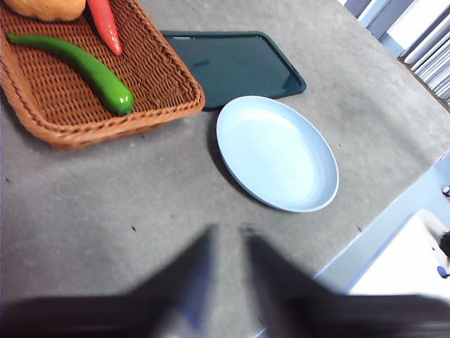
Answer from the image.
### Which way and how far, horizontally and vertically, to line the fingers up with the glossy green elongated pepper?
left by 6.9 in and up by 2.2 in

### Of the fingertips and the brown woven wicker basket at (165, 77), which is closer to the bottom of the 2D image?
the fingertips

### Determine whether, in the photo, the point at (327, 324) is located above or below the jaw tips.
below

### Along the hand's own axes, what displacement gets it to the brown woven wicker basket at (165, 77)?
left by 3.2 in, up by 1.5 in and forward by 11.9 in

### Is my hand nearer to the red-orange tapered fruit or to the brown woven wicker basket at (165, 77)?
the brown woven wicker basket

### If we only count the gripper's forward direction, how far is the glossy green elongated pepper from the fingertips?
approximately 10.6 in

